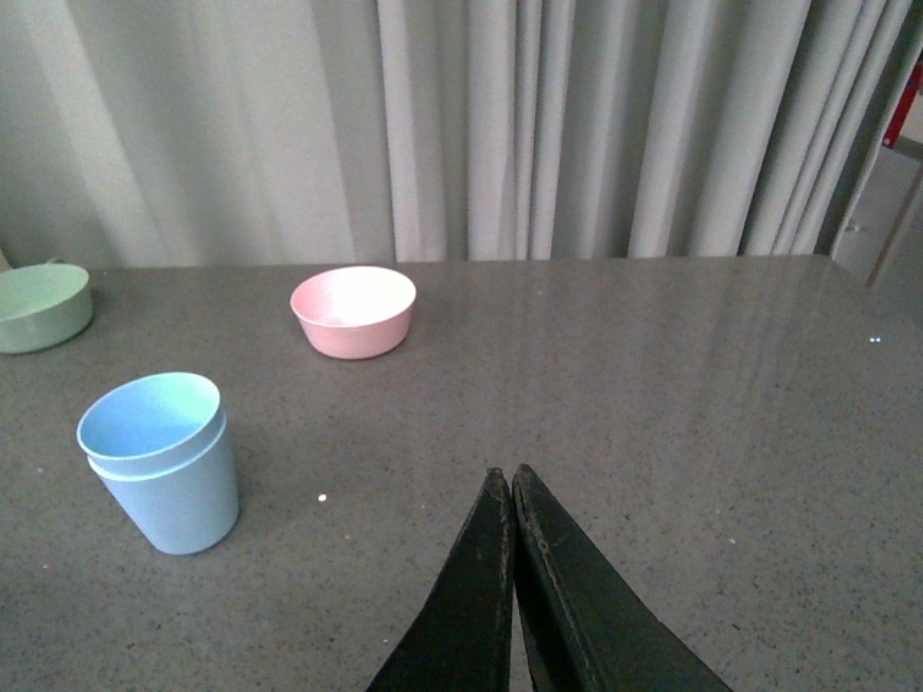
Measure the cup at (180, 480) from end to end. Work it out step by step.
True size ≈ 11.4 cm
Endpoints: (131, 382), (212, 544)
Size in pixels = √((212 − 131)² + (544 − 382)²) = 181 px
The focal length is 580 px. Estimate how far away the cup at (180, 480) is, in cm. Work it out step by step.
Depth = focal length × true size ÷ size in pixels = 580 × 11.4 ÷ 181 = 36.5 cm
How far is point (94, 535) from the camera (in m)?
0.37
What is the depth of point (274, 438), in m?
0.45
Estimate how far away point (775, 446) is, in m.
0.44
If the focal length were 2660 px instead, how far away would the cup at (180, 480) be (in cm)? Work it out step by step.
Depth = focal length × true size ÷ size in pixels = 2660 × 11.4 ÷ 181 = 167.5 cm
